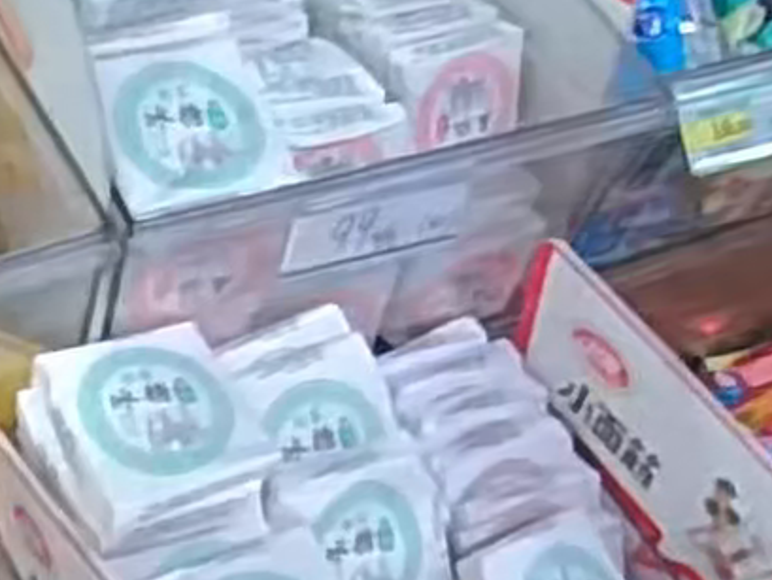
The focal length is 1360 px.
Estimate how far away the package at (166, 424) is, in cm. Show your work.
Edges: (51, 481), (240, 387)
Physical size ≈ 9.2 cm
Apparent size = √((240 - 51)² + (481 - 387)²) = 211 px
Depth = focal length × physical size / apparent size = 1360 × 9.2 / 211 = 59.3 cm
